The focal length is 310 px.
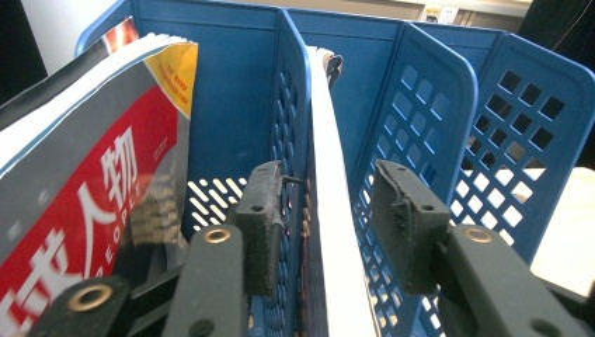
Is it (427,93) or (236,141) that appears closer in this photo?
(427,93)

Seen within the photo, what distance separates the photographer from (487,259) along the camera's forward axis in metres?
0.061

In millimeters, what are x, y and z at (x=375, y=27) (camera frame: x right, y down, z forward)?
(50, -92, 197)

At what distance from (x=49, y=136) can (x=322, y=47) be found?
0.161 m

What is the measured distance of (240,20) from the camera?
178mm

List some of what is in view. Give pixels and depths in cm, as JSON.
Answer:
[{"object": "red-covered magazine", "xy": [90, 174], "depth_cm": 9.8}]

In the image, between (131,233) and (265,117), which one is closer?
(131,233)

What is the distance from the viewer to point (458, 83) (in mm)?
154

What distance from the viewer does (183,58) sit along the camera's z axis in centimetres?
17.0

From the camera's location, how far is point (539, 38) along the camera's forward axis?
1250 mm

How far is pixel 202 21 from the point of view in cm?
17.4

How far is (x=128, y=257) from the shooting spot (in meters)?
0.133

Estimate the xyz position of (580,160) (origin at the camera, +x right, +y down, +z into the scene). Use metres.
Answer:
(1.245, -0.034, 1.335)

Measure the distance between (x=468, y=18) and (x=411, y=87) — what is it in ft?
5.201

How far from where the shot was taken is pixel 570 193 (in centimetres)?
54.7

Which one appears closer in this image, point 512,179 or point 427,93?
point 427,93

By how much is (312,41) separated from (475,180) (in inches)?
6.82

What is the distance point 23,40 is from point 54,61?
0.107 metres
